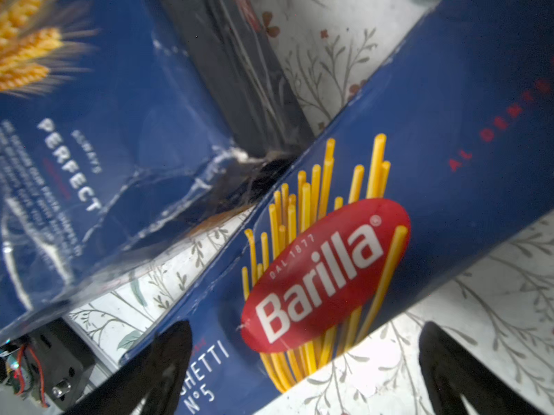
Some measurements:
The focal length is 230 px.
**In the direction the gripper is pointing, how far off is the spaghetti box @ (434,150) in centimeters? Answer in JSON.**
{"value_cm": 0.5}

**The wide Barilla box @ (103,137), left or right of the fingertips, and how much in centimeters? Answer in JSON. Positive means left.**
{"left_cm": 5.4}

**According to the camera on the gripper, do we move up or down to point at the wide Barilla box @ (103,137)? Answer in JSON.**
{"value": "up"}

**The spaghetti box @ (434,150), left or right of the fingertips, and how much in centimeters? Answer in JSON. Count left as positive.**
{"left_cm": -3.9}

